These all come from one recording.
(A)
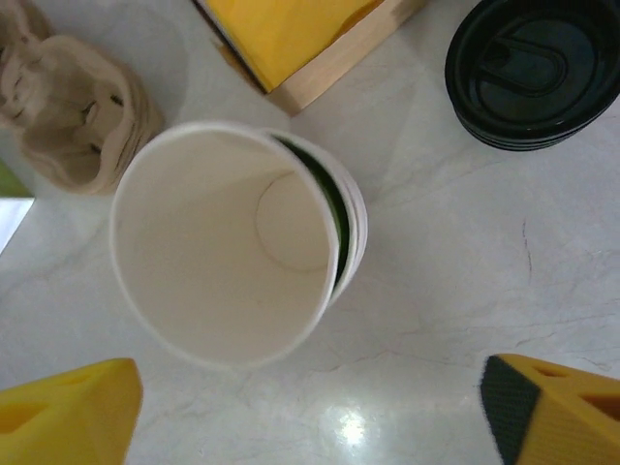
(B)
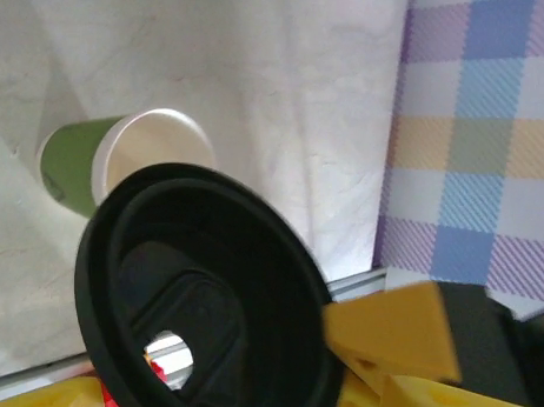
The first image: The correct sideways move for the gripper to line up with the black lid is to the right.
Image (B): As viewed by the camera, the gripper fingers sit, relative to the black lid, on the right.
